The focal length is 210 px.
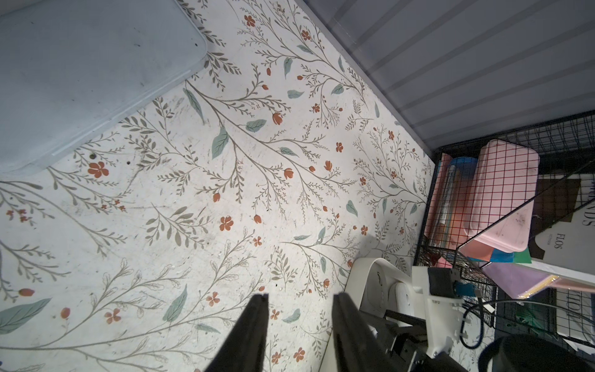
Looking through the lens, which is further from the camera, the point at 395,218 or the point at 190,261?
the point at 395,218

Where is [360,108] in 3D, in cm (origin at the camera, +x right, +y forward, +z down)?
(11.8, 38.9, -13.5)

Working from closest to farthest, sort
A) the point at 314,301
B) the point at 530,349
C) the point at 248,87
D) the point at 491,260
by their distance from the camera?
the point at 530,349
the point at 248,87
the point at 314,301
the point at 491,260

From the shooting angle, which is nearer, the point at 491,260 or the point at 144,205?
the point at 144,205

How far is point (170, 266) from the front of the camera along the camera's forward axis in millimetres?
220

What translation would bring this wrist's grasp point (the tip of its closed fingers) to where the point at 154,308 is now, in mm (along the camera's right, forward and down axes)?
(-144, 114, 65)

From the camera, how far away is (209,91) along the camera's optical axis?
0.835ft

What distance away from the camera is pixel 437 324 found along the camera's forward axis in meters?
0.25

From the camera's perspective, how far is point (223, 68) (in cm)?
26.5

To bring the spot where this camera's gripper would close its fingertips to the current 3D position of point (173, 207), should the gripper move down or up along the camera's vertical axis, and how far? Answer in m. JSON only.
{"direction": "up", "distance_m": 0.028}

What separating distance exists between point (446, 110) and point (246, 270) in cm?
47.8

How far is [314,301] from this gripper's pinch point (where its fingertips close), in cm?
23.6

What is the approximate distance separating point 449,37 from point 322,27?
205mm

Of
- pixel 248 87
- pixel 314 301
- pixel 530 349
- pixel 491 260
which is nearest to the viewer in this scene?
pixel 530 349

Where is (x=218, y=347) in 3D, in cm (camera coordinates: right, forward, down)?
(-9.0, 23.6, 17.1)

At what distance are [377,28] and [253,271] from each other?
41.6 cm

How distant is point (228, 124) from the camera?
10.34 inches

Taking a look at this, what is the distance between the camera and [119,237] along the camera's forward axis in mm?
201

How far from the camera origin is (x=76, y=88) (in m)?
0.17

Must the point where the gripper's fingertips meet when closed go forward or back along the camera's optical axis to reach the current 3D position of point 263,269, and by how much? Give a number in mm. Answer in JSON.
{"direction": "forward", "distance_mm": 175}

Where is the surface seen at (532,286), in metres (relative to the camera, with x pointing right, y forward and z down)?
(0.424, 0.375, 0.170)

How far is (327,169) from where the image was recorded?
1.108 ft

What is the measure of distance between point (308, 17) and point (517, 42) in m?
0.31

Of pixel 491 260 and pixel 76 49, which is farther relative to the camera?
pixel 491 260

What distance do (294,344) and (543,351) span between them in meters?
0.24

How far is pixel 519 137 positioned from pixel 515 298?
0.948ft

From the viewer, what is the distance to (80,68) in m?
0.17
